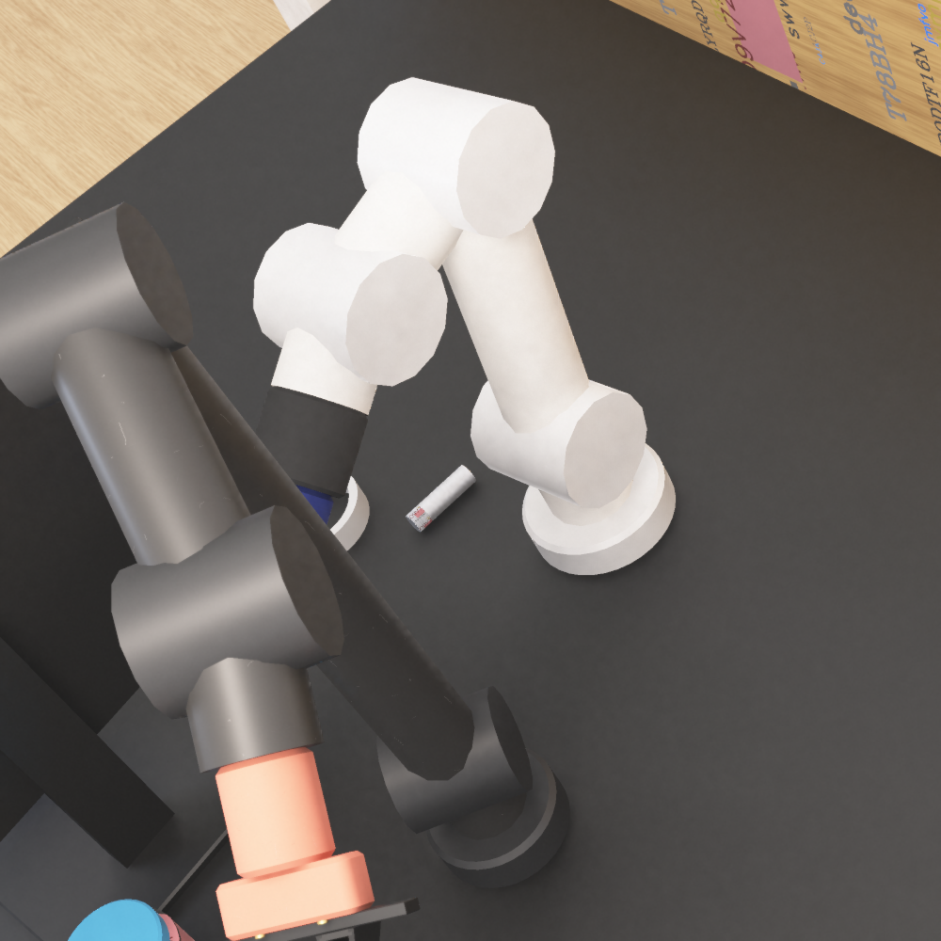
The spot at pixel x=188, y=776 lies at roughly 1.50 meters from the camera.
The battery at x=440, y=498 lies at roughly 1.58 meters from the camera.
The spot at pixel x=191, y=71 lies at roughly 3.51 meters from the camera.
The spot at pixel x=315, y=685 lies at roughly 1.52 meters from the camera.
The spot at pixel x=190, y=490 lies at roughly 0.88 meters from the camera.
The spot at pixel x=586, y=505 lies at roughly 1.41 meters from the camera.
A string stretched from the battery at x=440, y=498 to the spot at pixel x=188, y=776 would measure 0.31 meters.
